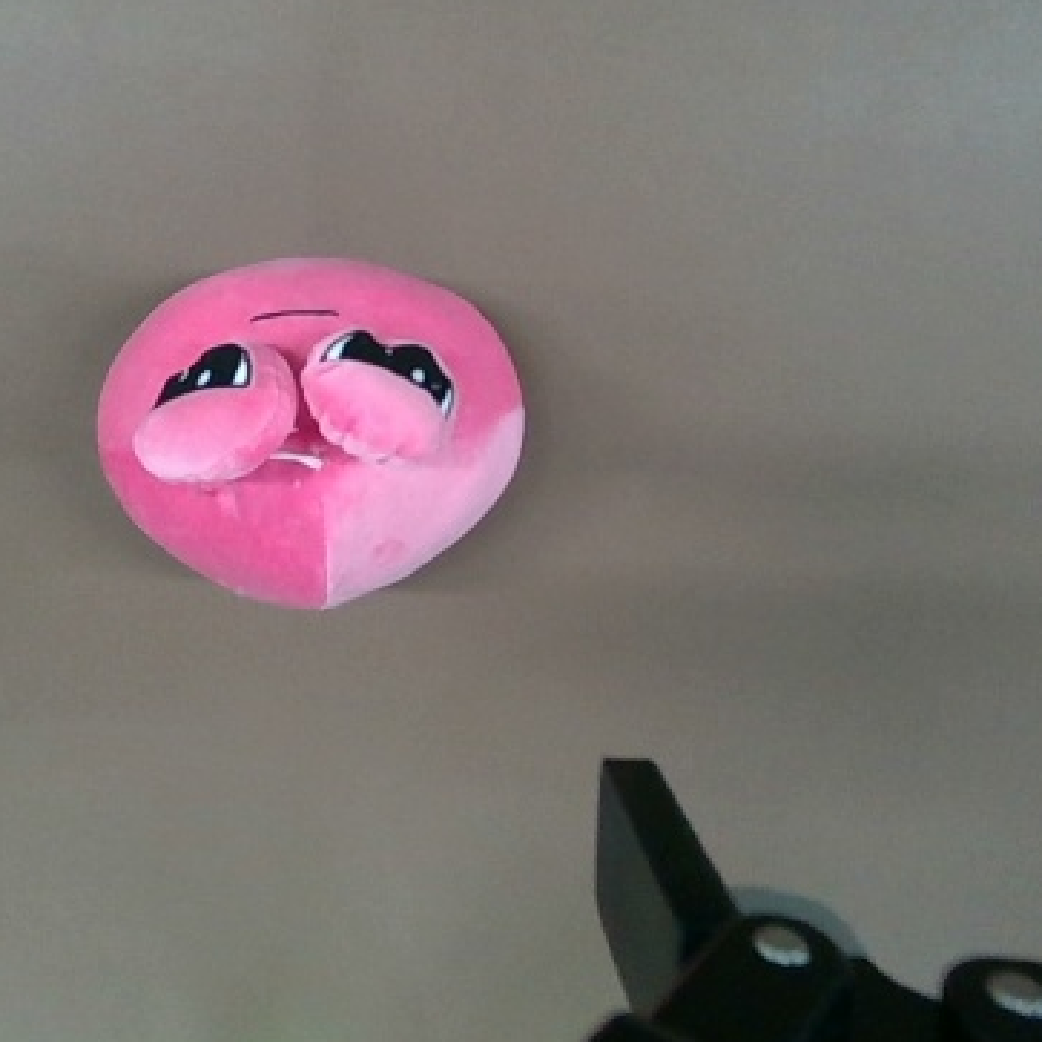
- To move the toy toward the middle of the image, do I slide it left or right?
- Right
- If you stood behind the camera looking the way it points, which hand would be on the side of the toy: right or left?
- Left
